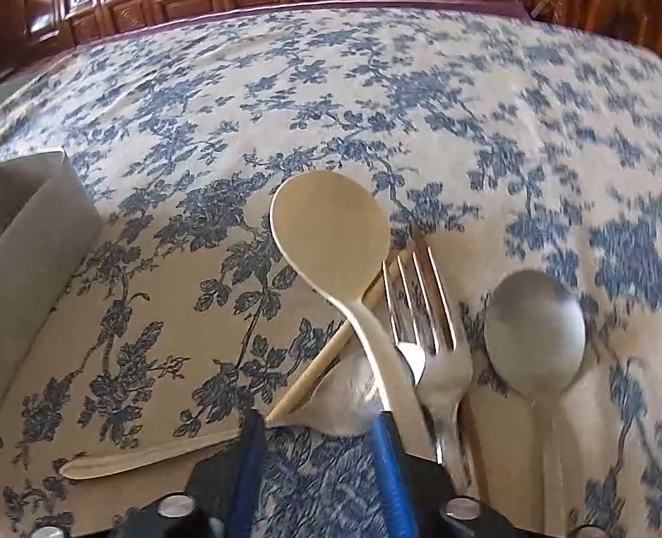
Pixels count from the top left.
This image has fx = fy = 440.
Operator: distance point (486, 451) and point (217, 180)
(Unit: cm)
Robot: about 21.0 centimeters
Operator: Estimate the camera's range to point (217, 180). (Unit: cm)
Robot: about 25.8 centimeters
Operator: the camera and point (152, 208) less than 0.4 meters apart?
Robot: yes
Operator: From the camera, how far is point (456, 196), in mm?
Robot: about 226 millimeters
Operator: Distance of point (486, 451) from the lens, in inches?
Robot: about 5.3 inches
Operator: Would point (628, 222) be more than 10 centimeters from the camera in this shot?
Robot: yes
